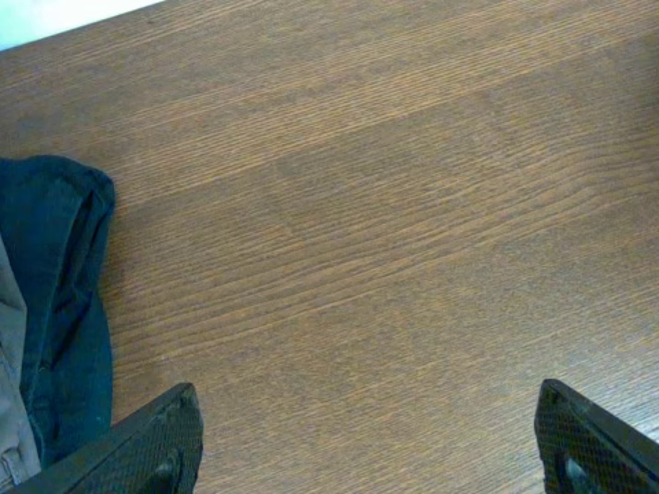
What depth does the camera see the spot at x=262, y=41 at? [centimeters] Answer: 32.2cm
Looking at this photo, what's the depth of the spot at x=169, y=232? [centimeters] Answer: 29.7cm
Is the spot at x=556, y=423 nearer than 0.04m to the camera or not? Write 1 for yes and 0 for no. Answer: 0
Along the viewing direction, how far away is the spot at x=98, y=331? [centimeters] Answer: 27.2cm
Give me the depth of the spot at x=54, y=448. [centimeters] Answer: 25.9cm
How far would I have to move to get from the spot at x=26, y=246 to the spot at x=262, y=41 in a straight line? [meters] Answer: 0.198m
